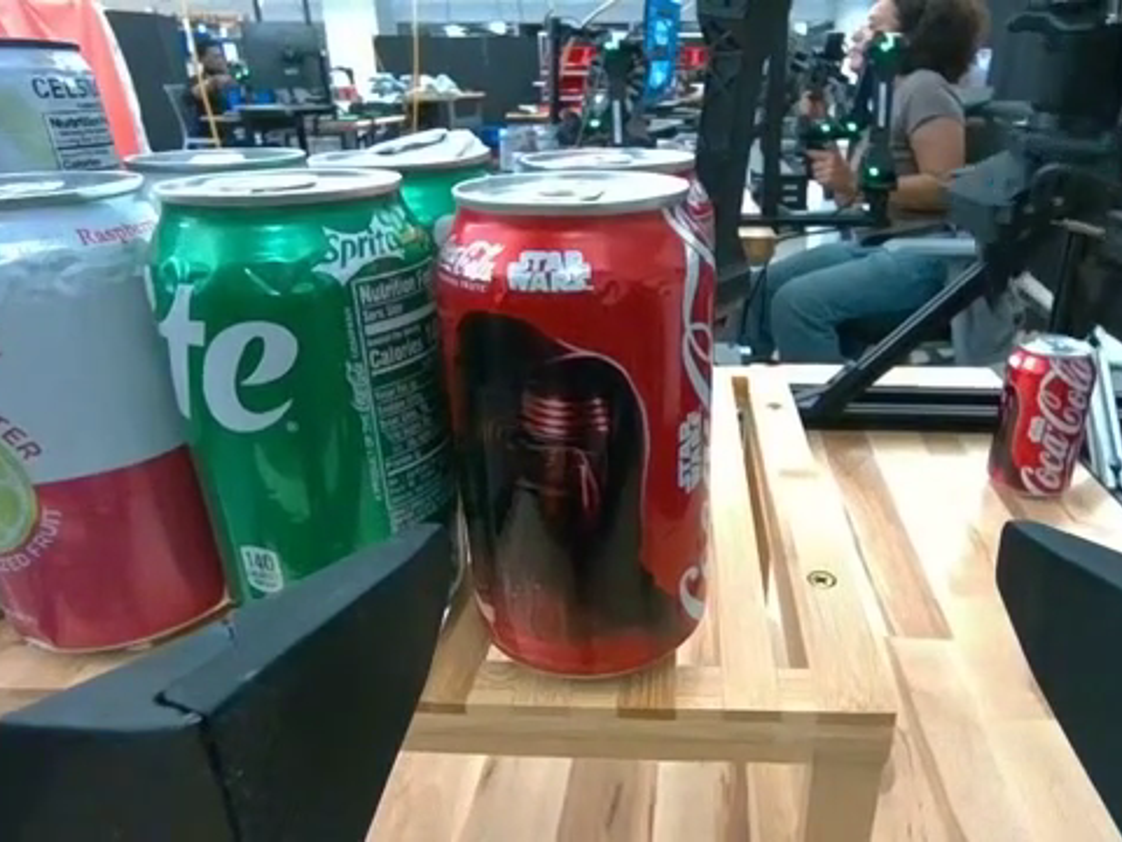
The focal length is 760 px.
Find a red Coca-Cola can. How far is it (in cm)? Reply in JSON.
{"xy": [1048, 370], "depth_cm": 57.9}
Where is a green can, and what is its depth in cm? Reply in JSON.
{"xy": [291, 272], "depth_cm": 15.7}
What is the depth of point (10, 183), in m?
0.184
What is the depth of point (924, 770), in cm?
37.8
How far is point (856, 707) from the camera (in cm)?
19.3
